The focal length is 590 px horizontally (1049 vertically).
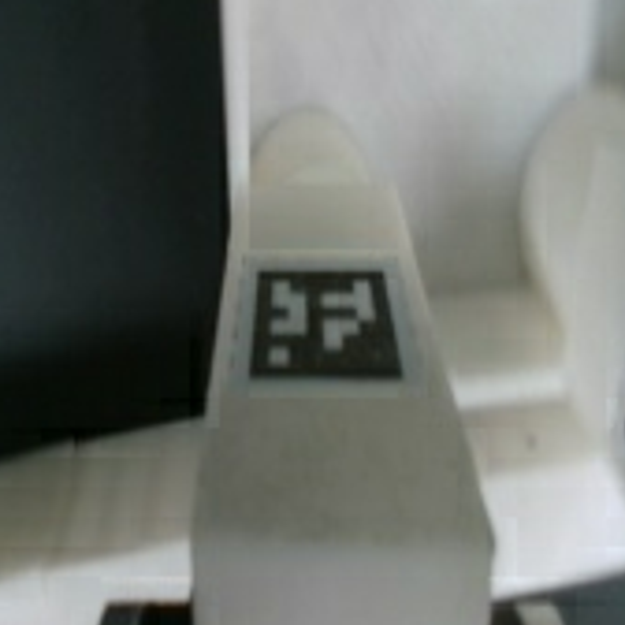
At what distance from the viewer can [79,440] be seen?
15.3cm

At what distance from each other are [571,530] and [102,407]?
0.116 metres

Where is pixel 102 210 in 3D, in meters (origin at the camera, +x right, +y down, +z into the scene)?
(-0.051, -0.014, 0.140)

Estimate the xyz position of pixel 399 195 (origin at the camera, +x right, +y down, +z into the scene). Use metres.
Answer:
(0.021, -0.016, 0.145)

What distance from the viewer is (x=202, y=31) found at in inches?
5.21

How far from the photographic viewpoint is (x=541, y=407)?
0.470 feet

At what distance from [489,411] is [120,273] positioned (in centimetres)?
9.2

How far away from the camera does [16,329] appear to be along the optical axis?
0.145m

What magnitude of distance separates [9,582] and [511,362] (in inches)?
4.70

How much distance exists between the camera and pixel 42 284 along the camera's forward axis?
0.143 m

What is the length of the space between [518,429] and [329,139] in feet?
0.192

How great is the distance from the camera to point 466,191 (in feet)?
0.481

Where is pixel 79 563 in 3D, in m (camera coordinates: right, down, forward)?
(-0.052, 0.031, 0.128)

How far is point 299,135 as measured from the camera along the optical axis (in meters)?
0.136

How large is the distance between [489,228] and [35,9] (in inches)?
4.34

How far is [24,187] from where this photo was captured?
5.38 inches

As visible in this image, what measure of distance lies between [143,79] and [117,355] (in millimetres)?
41

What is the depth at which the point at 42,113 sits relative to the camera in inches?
5.24
